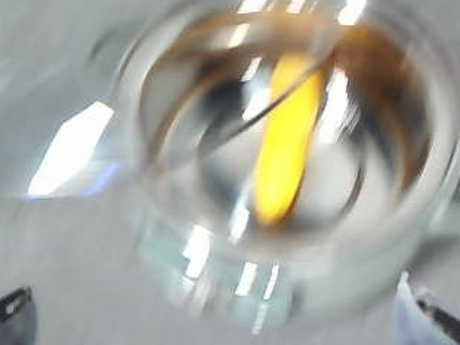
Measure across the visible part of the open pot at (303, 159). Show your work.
Physical size ≈ 24.3 cm
Edge pixels: (140, 235), (433, 37)
Apparent size = sqrt((433 - 140)^2 + (235 - 37)^2) = 354 px
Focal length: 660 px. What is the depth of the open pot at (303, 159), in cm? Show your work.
Distance from the camera = focal length * physical size / apparent size = 660 * 24.3 / 354 = 45.3 cm
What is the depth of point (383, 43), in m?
0.476
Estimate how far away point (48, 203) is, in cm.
57.0
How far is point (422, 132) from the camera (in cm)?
45.9
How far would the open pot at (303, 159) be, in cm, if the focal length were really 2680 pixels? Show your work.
Distance from the camera = focal length * physical size / apparent size = 2680 * 24.3 / 354 = 184.0 cm
